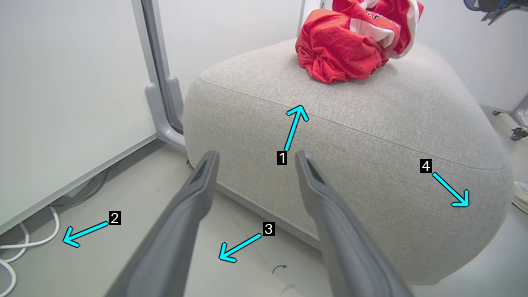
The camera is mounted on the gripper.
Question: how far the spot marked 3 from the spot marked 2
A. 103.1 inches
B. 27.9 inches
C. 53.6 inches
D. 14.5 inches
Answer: D

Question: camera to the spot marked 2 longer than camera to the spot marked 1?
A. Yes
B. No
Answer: A

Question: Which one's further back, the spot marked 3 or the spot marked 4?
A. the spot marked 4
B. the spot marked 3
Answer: B

